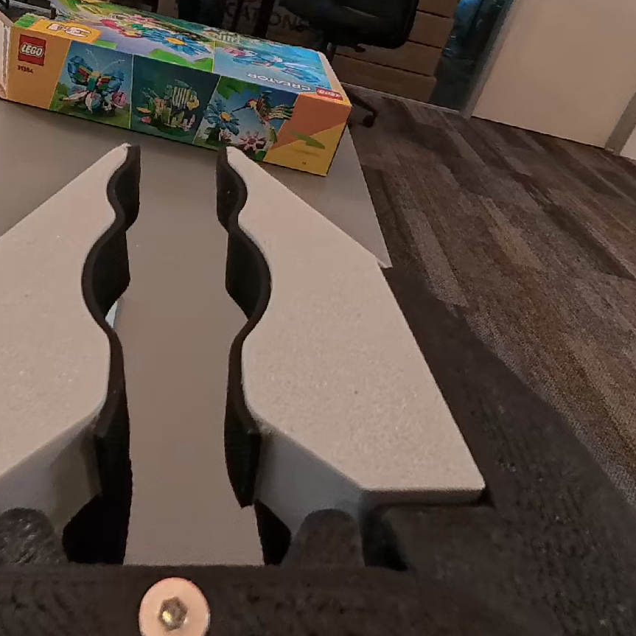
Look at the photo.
The spot at column 561, row 620 has a depth from the camera of 7 cm.
The estimated depth of the spot at column 189, row 102 from the camera is 42 cm.
Measured from the camera, the spot at column 404, row 216 is 230 cm away.
The front-to-back separation from the spot at column 550, row 389 back to the spot at column 546, row 93 is 232 cm.
Of the two, the spot at column 219, row 451 and the spot at column 459, row 620, the one nearest the camera is the spot at column 459, row 620.
Measured in 3D, the distance from the spot at column 189, row 102 to the spot at column 219, row 451 is 29 cm.
